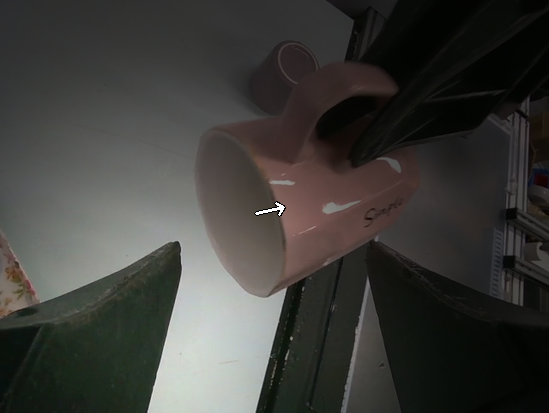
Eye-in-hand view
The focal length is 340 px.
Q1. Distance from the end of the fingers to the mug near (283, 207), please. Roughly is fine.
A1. Something like 0.03 m.

